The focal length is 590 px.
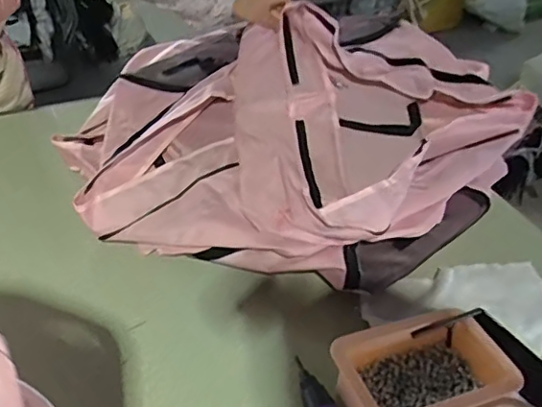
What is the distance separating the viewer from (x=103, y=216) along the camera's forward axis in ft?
3.077

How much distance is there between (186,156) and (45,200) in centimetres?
27.4

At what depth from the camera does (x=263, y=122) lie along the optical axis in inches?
41.46

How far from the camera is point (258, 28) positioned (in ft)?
3.875

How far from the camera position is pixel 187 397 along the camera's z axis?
773 millimetres

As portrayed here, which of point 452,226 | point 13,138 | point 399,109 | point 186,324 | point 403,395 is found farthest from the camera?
point 13,138

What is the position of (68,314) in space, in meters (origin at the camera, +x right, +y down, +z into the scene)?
(-0.298, 0.163, 0.856)

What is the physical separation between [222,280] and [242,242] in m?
0.068

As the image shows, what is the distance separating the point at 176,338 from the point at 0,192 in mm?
523

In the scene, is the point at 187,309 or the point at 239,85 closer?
the point at 187,309

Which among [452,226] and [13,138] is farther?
[13,138]

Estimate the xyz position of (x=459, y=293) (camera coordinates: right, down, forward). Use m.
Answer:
(0.306, 0.146, 0.974)

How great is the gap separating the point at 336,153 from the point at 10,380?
74.7 cm

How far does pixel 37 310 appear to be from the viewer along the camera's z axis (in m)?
0.858

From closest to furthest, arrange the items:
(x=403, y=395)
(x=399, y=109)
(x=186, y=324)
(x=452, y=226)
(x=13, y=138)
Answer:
(x=403, y=395) < (x=186, y=324) < (x=452, y=226) < (x=399, y=109) < (x=13, y=138)

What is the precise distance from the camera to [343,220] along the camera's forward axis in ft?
2.867

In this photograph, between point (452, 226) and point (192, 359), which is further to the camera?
point (452, 226)

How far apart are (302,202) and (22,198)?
21.51 inches

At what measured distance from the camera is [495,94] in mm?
1054

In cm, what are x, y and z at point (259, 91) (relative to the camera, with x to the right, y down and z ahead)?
(-2.2, -20.5, 108.8)

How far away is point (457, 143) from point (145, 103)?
0.586 metres

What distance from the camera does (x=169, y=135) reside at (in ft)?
3.427

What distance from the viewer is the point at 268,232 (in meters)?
0.908
